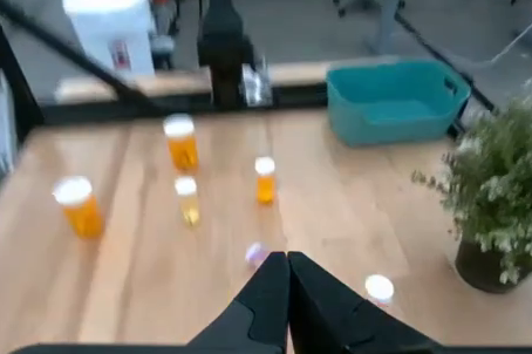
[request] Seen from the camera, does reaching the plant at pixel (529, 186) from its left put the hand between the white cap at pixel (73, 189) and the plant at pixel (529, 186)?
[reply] yes
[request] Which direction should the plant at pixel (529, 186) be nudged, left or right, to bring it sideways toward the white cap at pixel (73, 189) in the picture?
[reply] left
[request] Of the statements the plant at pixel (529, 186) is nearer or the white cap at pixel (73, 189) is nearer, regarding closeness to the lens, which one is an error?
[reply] the white cap is nearer
